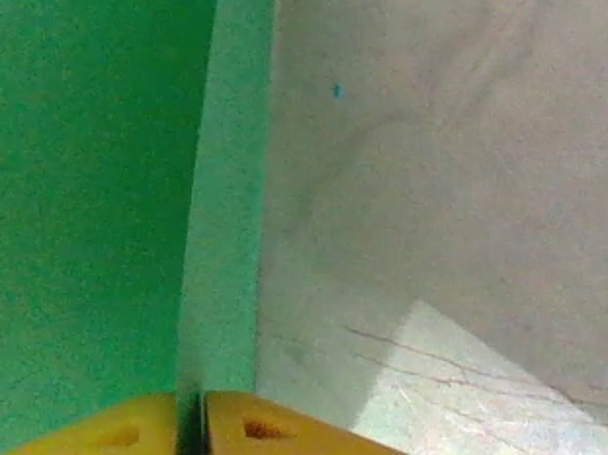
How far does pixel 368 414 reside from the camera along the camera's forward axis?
4.74 inches

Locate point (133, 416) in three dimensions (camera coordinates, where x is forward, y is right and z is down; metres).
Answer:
(0.083, -0.018, 0.020)

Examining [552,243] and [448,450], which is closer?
[552,243]

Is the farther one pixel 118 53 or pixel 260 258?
pixel 260 258

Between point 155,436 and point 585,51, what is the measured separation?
5.5 centimetres

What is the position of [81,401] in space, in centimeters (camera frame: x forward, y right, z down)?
(11.3, -3.3, 2.6)

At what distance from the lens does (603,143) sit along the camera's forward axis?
7.5 centimetres

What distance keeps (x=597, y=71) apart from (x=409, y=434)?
0.208 feet

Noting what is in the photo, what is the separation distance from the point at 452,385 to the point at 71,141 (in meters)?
0.058

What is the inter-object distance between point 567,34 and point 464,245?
2.8 cm

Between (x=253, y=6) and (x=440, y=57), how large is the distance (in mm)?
20

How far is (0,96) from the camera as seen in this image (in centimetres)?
8.7

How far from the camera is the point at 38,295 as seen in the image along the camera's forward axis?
102 millimetres

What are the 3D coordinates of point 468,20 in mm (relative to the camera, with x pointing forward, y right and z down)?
(76, 16, -20)

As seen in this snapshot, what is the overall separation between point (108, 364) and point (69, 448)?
0.034 meters

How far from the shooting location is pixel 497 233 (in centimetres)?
8.8

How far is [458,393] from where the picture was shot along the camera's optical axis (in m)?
0.106

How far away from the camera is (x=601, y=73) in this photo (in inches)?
2.81

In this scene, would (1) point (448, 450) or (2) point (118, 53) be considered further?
(1) point (448, 450)

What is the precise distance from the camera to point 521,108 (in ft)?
0.256

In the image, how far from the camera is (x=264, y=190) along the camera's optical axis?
0.108m
